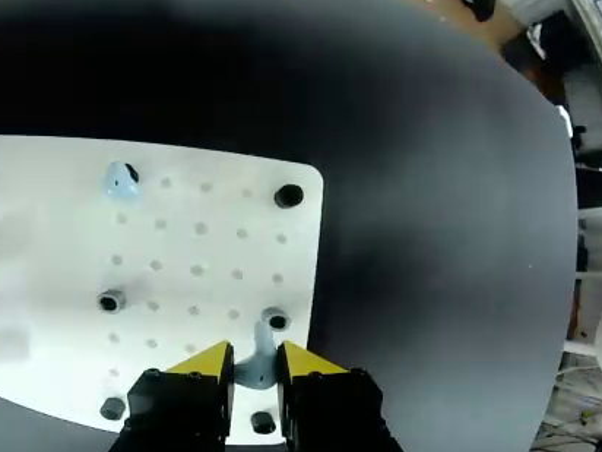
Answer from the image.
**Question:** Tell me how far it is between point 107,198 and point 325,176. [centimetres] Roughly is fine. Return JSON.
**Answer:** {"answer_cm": 12}

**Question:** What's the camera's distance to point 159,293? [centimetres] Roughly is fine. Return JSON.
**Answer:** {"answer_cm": 14}

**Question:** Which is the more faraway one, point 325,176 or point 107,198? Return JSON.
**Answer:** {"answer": "point 325,176"}

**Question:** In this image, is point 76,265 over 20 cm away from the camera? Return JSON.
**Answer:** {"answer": false}

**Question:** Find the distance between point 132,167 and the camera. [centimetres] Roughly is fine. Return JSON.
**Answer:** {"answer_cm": 13}

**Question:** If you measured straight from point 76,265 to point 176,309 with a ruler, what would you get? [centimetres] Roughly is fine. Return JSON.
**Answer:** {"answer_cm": 6}

